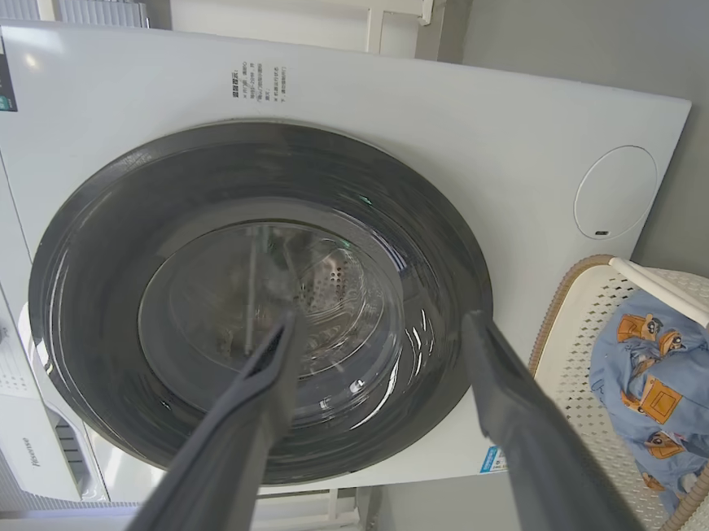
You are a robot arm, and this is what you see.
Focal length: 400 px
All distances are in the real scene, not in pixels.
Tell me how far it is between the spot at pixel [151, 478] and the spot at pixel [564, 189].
Around 625 millimeters, point to point.
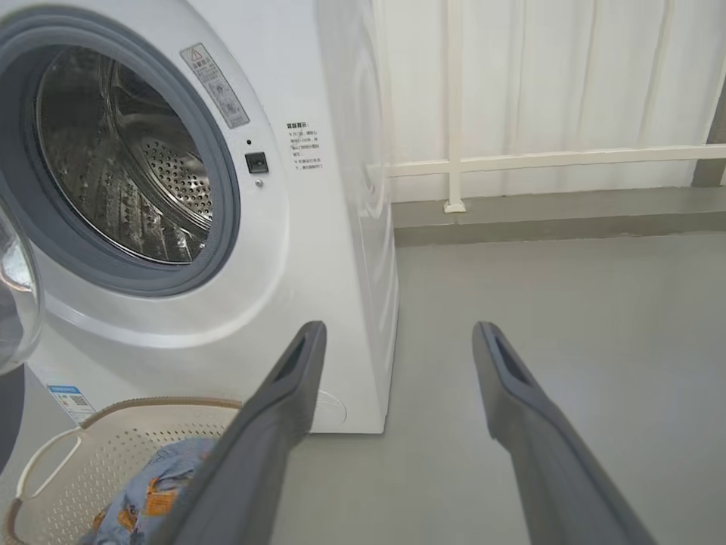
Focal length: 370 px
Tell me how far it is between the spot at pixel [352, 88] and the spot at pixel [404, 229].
Around 730 millimeters, point to point.
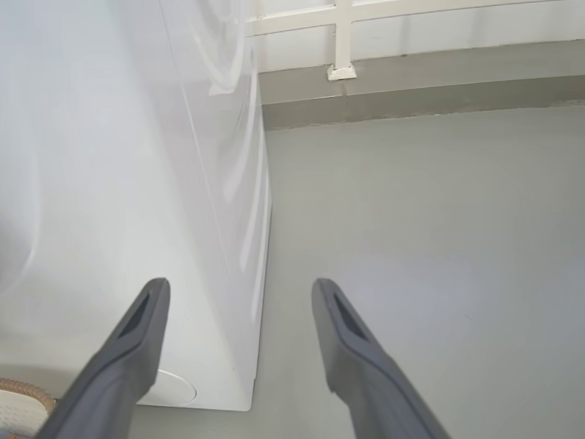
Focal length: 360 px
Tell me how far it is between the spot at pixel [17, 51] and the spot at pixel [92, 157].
Around 56 millimeters, point to point.
